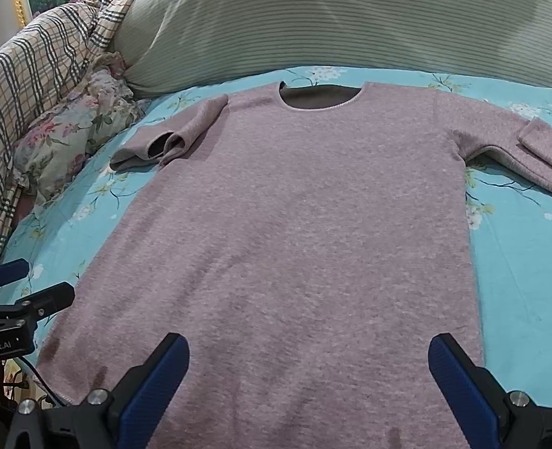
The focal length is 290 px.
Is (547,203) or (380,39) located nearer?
(547,203)

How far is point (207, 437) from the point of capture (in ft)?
0.529

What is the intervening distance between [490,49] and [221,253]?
2.137 feet

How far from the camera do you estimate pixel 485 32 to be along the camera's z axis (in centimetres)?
40.0

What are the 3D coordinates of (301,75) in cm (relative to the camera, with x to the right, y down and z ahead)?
(4.6, -31.1, 55.8)

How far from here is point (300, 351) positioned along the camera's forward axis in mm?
193

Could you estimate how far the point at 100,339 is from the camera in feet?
0.835

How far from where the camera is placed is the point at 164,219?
0.350m

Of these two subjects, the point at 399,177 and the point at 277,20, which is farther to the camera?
the point at 277,20

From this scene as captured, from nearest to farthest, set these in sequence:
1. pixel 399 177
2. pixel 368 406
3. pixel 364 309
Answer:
1. pixel 368 406
2. pixel 364 309
3. pixel 399 177

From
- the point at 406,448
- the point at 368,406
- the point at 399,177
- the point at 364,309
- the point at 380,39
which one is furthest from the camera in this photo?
the point at 380,39

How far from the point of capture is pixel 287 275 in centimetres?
23.6

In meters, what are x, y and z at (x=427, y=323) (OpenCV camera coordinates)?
(0.104, 0.067, 0.177)

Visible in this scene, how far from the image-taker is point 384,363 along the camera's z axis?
0.553 ft

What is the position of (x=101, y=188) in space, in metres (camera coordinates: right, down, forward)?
(-0.340, -0.077, 0.500)

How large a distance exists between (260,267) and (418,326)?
0.133m

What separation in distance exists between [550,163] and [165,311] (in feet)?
1.535

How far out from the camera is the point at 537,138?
26.7 centimetres

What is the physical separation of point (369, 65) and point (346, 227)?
0.448 m

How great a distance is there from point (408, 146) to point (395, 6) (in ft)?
1.196

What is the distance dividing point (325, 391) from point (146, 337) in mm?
166

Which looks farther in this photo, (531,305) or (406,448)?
(531,305)

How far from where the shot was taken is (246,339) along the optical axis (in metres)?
0.212
